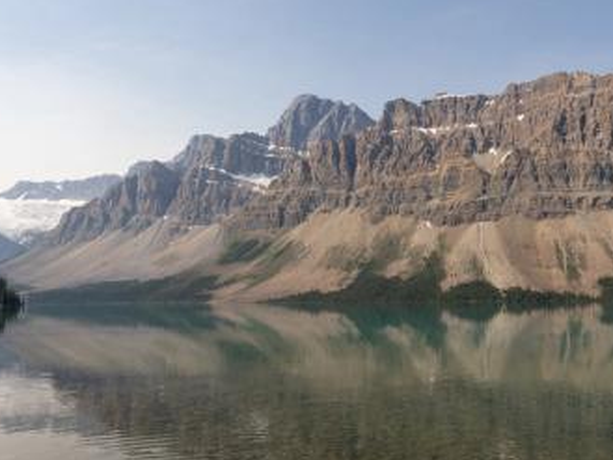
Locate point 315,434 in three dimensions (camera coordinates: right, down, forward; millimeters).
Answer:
(785, 16414, 48879)

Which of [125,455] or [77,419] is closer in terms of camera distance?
[125,455]

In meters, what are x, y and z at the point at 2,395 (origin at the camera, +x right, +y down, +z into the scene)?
(-33.14, 18.36, 69.32)

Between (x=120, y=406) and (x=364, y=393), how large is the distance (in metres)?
25.6

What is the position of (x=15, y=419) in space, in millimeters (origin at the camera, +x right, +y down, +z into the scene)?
(-25789, 17077, 56197)

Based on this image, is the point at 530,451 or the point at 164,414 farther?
the point at 164,414

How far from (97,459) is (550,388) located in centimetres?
4982

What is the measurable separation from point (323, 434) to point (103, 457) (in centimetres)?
1641

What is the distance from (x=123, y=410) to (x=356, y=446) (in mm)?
26214

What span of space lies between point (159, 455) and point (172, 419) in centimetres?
1267

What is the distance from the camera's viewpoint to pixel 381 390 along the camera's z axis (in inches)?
2774

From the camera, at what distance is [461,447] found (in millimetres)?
43560

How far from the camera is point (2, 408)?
61540mm

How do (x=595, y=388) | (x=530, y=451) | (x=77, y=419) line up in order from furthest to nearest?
1. (x=595, y=388)
2. (x=77, y=419)
3. (x=530, y=451)

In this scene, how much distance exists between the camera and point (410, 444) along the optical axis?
45324 millimetres

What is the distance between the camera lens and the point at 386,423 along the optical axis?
172 feet

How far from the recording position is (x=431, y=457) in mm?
41573

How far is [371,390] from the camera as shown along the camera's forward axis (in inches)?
2781

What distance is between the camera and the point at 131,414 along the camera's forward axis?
58.4 meters

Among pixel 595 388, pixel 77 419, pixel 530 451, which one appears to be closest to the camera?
pixel 530 451

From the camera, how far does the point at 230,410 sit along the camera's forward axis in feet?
196

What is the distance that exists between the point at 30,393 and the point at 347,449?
1695 inches

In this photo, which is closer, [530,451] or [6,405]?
[530,451]
